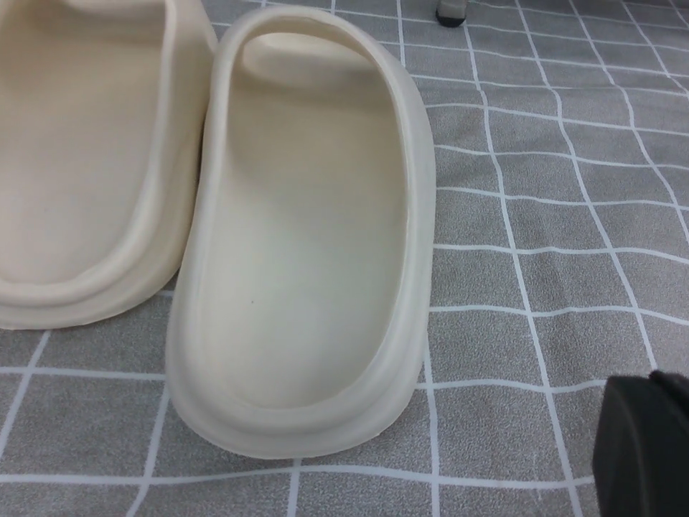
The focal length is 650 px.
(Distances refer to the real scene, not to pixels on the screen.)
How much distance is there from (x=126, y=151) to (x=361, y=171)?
4.00 inches

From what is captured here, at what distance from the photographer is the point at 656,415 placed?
9.6 cm

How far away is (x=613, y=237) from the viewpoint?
31.5cm

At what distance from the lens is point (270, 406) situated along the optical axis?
206 millimetres

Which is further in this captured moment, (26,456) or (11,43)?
(11,43)

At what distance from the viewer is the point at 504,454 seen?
0.224 metres

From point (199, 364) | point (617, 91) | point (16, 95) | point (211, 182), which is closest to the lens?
point (199, 364)

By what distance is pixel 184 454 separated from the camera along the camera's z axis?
0.705 feet

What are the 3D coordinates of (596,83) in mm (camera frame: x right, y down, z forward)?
(169, -118, 428)

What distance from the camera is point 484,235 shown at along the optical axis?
12.07 inches

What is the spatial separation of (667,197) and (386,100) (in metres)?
0.167

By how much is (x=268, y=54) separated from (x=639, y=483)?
0.284 meters

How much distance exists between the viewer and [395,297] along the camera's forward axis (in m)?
0.226

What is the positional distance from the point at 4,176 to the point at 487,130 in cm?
24.4

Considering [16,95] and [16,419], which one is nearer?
[16,419]

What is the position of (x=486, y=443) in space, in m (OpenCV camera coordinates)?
(0.050, 0.066, 0.226)

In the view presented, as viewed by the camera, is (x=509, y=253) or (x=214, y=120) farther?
(x=509, y=253)

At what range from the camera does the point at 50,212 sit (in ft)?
0.863

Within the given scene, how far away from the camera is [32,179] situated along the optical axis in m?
0.273

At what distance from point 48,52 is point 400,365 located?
0.226 m

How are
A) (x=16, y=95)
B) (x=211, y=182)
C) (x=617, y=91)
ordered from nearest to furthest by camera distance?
(x=211, y=182) → (x=16, y=95) → (x=617, y=91)

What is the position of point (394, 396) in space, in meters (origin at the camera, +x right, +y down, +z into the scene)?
(0.017, 0.046, 0.216)

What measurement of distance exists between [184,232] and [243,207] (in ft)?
0.083
